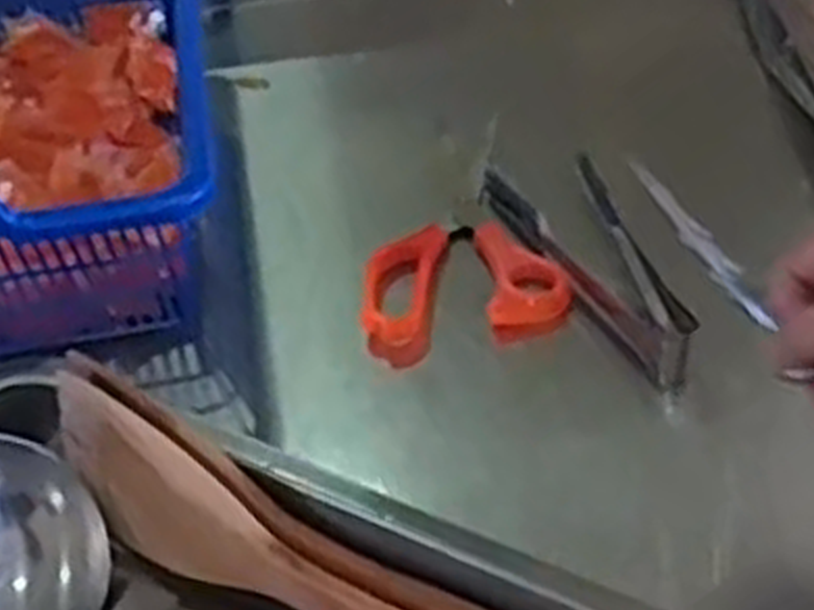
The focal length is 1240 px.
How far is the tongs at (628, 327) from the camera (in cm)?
62.0
